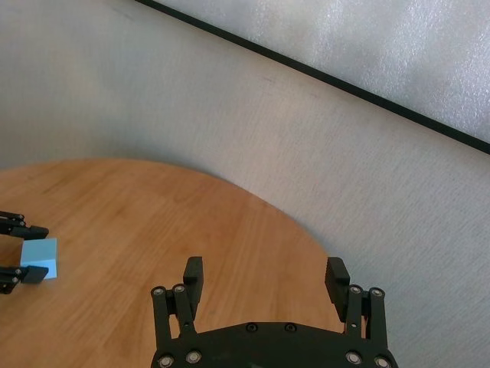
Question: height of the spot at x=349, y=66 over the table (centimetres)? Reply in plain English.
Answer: Measured up from the table, the spot at x=349, y=66 is at 27 cm.

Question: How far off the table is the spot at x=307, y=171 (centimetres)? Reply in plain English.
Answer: Measured up from the table, the spot at x=307, y=171 is at 9 cm.

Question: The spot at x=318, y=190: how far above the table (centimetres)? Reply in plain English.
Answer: The spot at x=318, y=190 is 7 cm above the table.

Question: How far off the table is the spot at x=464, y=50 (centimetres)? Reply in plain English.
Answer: Measured up from the table, the spot at x=464, y=50 is at 33 cm.

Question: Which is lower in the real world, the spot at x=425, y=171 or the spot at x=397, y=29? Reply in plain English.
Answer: The one that's lower is the spot at x=425, y=171.

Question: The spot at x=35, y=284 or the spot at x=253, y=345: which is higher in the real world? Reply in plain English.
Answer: The one that's higher is the spot at x=253, y=345.

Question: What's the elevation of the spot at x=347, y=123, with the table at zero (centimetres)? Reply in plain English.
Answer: Relative to the table, the height of the spot at x=347, y=123 is 19 cm.

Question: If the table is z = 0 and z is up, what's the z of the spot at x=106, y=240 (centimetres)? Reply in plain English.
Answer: The spot at x=106, y=240 is 0 cm above the table.

